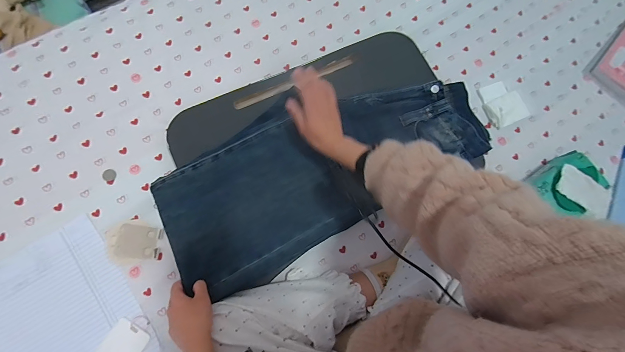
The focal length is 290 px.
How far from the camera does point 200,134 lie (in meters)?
0.607

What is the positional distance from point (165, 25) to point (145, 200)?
40.7cm

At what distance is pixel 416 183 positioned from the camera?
38.6cm

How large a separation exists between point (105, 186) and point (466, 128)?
0.742 m

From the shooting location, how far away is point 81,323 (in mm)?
508

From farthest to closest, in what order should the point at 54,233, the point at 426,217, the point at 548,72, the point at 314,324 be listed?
the point at 548,72, the point at 54,233, the point at 314,324, the point at 426,217

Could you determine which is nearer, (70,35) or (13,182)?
(13,182)

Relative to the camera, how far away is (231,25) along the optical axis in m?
0.689

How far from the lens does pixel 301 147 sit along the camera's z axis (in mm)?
581

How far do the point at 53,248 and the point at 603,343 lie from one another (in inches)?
29.00

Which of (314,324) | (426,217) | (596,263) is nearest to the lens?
(596,263)

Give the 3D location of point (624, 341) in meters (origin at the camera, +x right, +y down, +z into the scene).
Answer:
(0.161, 0.085, 0.151)

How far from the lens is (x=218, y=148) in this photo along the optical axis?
22.60 inches

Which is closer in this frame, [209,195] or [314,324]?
[314,324]

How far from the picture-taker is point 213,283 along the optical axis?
0.517 metres

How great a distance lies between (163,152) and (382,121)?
0.468 m

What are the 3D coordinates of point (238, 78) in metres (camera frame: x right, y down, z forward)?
(-0.168, -0.221, 0.663)

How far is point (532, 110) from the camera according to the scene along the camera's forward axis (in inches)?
27.02

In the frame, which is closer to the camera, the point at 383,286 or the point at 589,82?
the point at 383,286

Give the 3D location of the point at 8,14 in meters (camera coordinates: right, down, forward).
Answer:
(-0.812, -0.429, 0.780)

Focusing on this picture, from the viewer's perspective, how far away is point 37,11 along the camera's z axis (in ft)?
2.702

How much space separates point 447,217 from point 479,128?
0.362 m

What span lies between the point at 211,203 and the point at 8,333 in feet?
1.248
